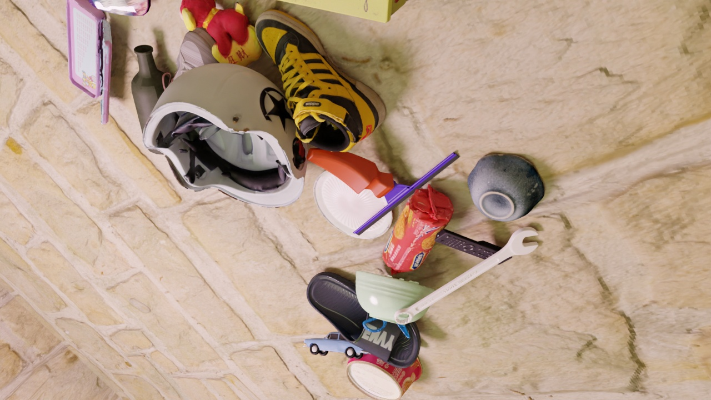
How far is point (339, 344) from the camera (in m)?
1.084
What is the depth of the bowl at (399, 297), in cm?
92.0
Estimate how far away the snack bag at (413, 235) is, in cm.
84.1
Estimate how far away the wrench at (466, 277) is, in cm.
81.8
